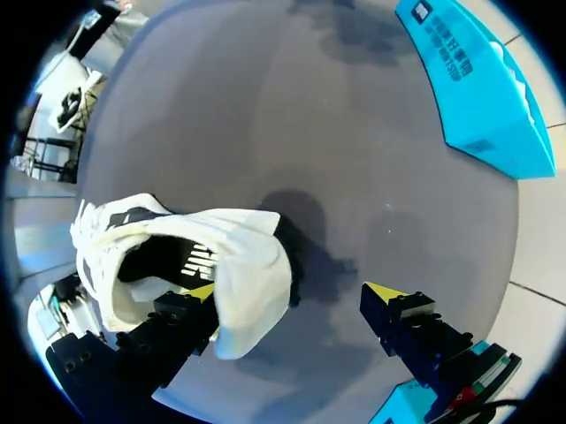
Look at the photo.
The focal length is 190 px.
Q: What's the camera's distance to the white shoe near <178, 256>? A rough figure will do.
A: 137 millimeters.
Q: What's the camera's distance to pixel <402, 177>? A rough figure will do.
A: 175 millimeters.
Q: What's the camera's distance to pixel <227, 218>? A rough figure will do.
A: 150 millimeters.
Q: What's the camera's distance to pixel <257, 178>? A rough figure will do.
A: 172 millimeters.
